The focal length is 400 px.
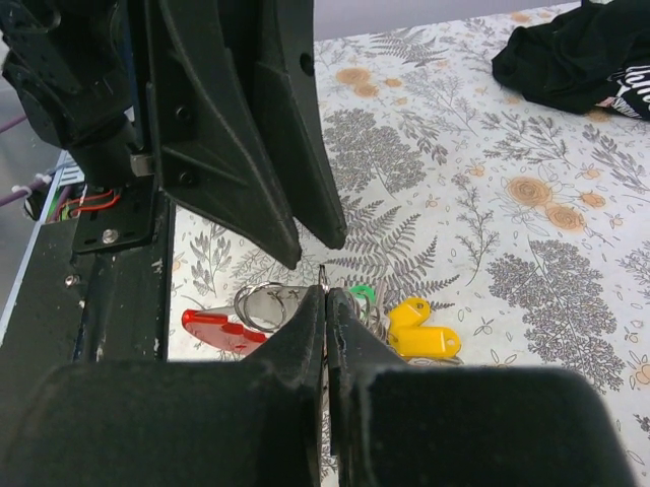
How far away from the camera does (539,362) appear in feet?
0.89

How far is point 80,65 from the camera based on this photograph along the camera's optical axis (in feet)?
0.80

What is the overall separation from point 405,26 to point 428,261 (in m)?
0.48

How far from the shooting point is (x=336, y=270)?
32.9 cm

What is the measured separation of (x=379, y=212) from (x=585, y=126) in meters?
0.26

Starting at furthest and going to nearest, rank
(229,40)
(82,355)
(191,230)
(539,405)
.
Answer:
(191,230), (82,355), (229,40), (539,405)

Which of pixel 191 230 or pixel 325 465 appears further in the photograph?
pixel 191 230

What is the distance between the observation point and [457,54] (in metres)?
0.54

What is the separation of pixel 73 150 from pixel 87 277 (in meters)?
0.12

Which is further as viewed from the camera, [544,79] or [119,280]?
[544,79]

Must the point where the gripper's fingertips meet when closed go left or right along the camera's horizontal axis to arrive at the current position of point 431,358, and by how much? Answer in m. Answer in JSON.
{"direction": "right", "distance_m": 0.072}

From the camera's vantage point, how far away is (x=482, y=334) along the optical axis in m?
0.28

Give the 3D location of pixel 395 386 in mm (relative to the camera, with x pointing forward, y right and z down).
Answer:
(33, 6, 11)

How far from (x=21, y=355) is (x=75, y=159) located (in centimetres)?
17.7

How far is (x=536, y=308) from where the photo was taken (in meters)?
0.29

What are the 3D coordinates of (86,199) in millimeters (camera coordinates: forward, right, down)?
(387, -237, -48)

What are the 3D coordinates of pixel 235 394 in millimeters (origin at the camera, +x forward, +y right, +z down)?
(33, -8, 12)

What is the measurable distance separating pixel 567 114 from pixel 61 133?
50.3 centimetres

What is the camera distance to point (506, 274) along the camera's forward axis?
1.035ft

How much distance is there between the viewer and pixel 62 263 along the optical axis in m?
0.35

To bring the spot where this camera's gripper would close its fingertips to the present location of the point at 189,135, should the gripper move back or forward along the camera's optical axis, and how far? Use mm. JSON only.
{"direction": "forward", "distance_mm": 24}

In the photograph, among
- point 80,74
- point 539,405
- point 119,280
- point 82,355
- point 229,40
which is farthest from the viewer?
point 119,280

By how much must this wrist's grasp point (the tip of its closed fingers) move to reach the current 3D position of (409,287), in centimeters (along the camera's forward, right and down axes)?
(16.4, 6.5, 1.3)

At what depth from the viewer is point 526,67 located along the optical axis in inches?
17.62

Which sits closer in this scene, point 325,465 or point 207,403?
point 207,403

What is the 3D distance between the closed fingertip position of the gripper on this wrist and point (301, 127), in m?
0.07
